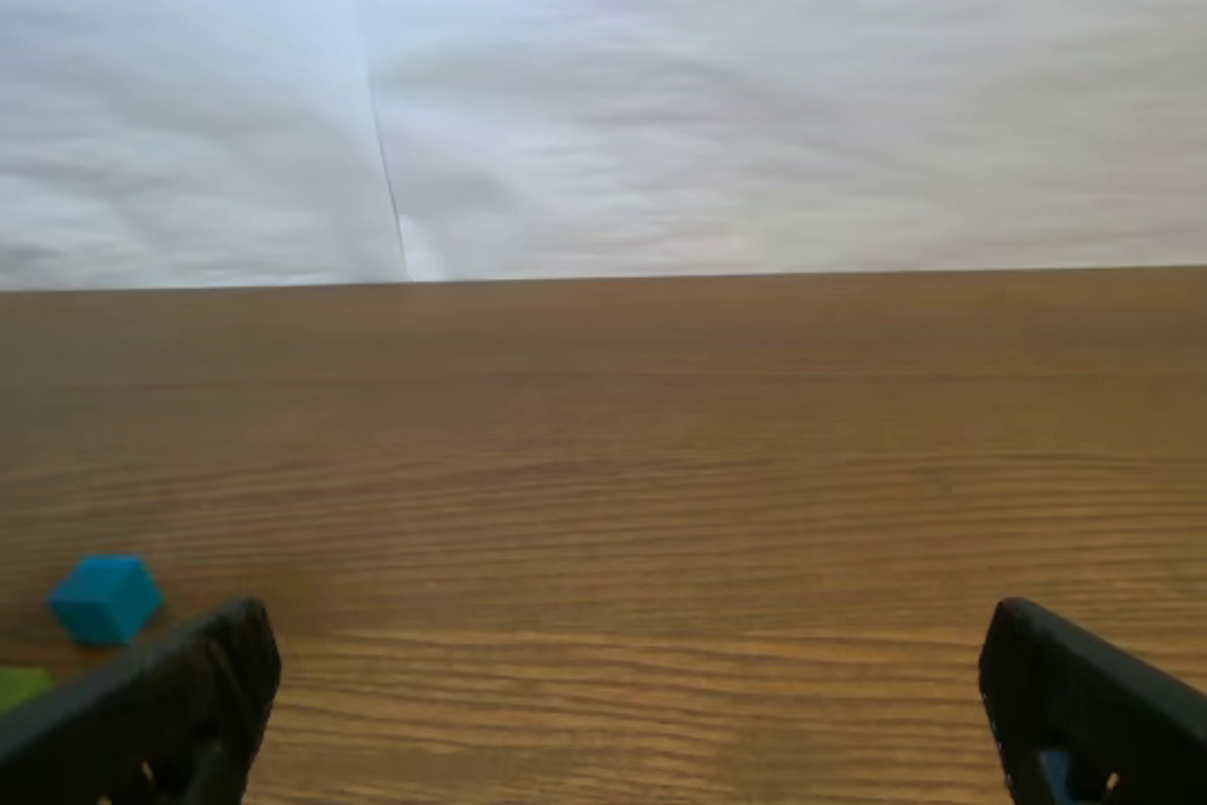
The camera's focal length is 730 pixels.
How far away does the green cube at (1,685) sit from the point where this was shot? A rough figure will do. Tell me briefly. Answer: The distance from the camera to the green cube at (1,685) is 27 cm.
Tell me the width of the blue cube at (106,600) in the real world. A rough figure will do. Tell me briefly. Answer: Measured across, the blue cube at (106,600) comes to 4 cm.
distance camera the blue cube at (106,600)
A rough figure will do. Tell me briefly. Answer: The range from the camera to the blue cube at (106,600) is 31 cm.
